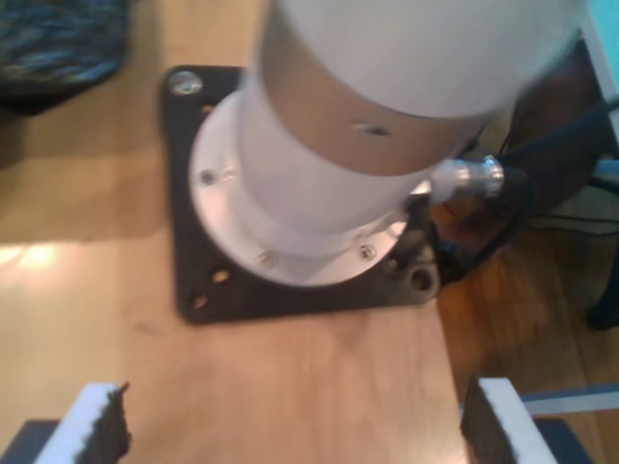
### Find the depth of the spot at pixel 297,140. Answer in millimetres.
About 184 mm.

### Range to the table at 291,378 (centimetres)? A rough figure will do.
About 30 cm.

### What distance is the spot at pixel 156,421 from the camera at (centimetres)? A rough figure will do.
About 28 cm.

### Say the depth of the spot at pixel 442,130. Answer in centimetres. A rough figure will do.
About 16 cm.

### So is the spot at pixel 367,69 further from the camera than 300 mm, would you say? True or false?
False.

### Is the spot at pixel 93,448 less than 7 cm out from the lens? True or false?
False.

